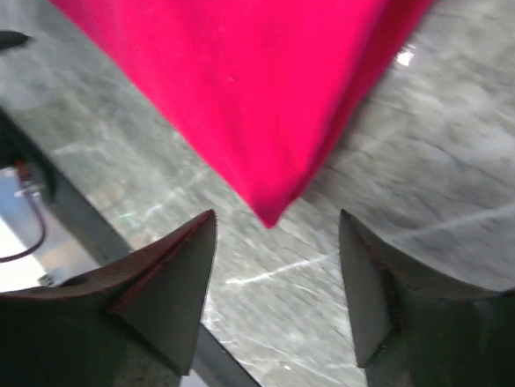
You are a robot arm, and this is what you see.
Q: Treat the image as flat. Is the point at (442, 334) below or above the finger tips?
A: below
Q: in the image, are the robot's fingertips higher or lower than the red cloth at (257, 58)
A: lower
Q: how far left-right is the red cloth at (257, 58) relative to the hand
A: 7 mm to the left
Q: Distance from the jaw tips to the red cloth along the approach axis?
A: 38 mm
